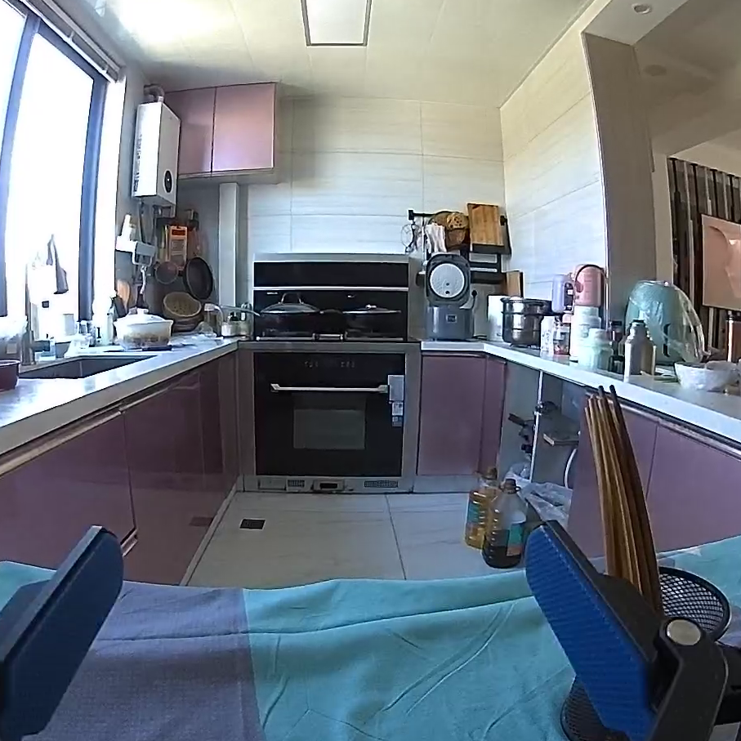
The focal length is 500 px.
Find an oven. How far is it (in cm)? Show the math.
Pixel: (333, 409)
Edges: (252, 415), (418, 417)
Span in pixels = √((418 − 252)² + (417 − 415)²) = 166 px
True span ≈ 84.3 cm
Depth = focal length × true span / span in pixels = 500 × 84.3 / 166 = 253.9 cm
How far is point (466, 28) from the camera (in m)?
1.831
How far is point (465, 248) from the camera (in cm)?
291.3
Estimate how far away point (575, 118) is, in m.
1.807
